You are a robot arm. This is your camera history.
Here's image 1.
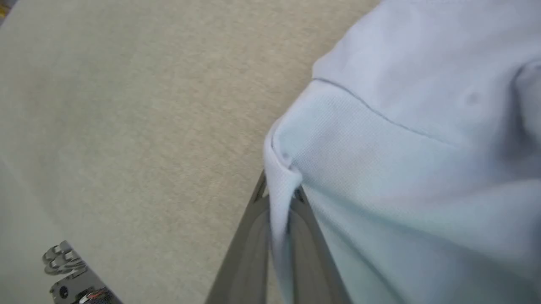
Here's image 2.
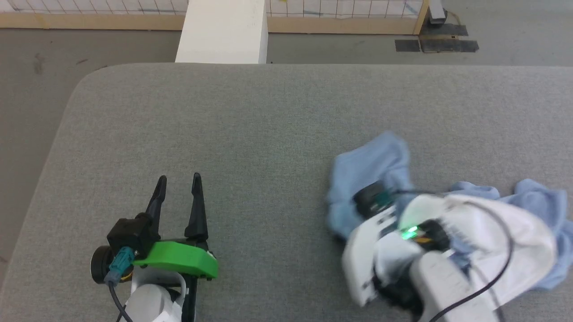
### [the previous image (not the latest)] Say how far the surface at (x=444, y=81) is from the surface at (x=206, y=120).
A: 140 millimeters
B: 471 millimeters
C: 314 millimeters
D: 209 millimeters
A

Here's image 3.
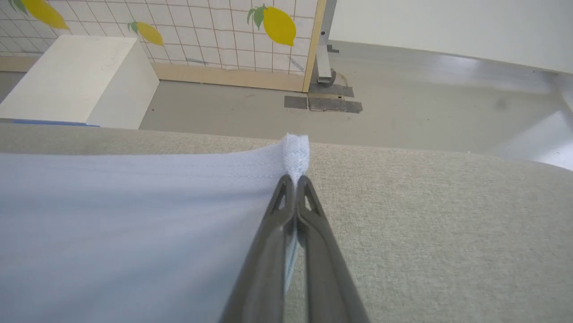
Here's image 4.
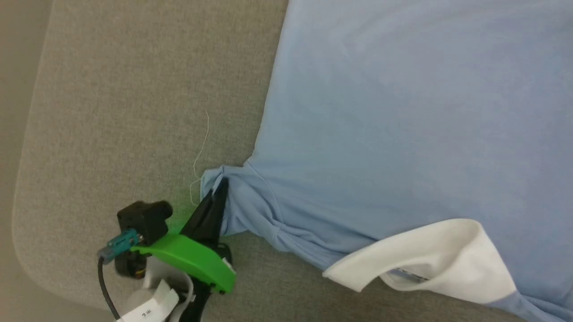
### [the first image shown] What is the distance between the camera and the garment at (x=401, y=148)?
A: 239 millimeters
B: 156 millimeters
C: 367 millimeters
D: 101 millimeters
D

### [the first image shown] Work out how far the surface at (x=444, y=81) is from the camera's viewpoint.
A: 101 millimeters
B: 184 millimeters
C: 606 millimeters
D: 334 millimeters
A

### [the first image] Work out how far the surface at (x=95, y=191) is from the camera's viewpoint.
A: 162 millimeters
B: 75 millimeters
A

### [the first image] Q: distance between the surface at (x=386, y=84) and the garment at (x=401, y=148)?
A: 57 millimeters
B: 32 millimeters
B

